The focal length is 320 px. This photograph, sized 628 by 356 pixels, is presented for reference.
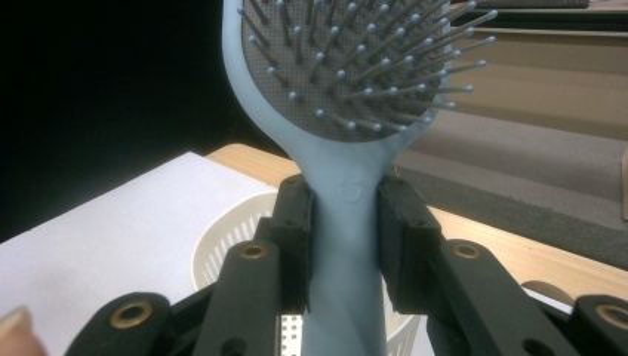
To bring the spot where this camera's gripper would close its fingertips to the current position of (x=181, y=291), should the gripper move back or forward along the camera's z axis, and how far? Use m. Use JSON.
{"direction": "forward", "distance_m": 0.210}

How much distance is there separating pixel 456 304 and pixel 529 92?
5.076ft

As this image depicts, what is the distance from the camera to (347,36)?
0.086m

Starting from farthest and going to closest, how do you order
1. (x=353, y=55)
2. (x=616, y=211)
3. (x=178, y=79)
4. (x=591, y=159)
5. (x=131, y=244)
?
1. (x=591, y=159)
2. (x=616, y=211)
3. (x=178, y=79)
4. (x=131, y=244)
5. (x=353, y=55)

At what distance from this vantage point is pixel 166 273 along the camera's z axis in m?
0.342

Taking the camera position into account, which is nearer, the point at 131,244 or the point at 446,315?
the point at 446,315

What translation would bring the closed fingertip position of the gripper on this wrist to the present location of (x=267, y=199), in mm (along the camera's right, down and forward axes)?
(-48, 9, 165)

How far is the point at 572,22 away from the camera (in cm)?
76.6

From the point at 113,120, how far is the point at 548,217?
63.02 inches

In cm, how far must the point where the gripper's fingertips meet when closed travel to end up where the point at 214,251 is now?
16.4

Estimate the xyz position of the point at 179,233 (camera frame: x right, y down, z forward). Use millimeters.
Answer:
(-164, 67, 396)

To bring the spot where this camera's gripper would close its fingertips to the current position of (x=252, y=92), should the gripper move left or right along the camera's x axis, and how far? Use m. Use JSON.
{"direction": "left", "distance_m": 0.026}

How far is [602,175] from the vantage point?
5.167 ft

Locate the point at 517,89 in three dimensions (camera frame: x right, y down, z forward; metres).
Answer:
(0.850, -0.370, 1.322)

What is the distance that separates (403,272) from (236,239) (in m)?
0.213

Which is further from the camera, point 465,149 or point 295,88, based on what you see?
point 465,149

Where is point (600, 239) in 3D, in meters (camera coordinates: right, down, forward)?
(1.122, 0.235, 1.243)

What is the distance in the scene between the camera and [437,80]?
91mm

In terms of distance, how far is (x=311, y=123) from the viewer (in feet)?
0.294

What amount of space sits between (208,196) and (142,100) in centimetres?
33.3

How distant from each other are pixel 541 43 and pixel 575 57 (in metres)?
0.123

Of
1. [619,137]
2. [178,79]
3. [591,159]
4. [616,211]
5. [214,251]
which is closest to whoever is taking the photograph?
[214,251]

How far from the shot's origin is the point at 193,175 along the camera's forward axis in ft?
1.672

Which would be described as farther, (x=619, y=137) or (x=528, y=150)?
(x=528, y=150)

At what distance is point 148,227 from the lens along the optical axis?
16.11 inches

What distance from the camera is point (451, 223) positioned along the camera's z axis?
1.341ft

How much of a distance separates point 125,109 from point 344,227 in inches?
26.44
